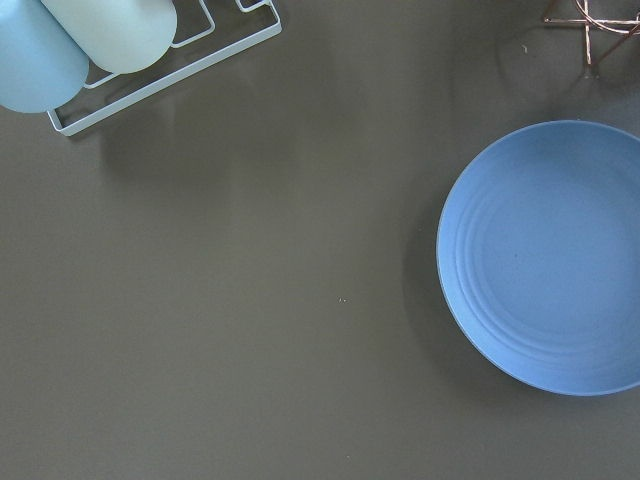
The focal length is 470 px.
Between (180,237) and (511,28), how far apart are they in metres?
0.36

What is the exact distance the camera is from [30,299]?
1.389 ft

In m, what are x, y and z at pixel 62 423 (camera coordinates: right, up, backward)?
(-0.228, -0.160, -0.409)

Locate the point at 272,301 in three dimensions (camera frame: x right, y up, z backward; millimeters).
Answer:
(-43, -52, -413)

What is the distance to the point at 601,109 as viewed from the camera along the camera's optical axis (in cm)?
41.9

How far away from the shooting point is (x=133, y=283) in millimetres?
421

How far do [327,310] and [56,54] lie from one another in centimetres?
28.5

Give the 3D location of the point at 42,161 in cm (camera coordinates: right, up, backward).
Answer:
(-26.2, 7.7, -43.7)

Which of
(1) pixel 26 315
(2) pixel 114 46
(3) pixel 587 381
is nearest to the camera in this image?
(2) pixel 114 46

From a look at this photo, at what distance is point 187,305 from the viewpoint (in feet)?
1.36

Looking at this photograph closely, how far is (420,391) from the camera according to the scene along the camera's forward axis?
399mm

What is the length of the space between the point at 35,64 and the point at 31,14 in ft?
0.11

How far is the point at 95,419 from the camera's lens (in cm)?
40.9

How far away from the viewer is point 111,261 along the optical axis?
42.4 cm

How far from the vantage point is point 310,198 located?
1.383ft

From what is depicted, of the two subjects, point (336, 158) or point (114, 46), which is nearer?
point (114, 46)

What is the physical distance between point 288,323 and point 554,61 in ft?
1.12

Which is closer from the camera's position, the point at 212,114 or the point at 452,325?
the point at 452,325

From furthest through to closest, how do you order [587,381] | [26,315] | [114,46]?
1. [26,315]
2. [587,381]
3. [114,46]

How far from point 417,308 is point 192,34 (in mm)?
330

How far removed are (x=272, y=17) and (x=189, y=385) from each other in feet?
1.14

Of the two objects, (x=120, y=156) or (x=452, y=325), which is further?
(x=120, y=156)

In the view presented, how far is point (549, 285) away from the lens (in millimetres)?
403
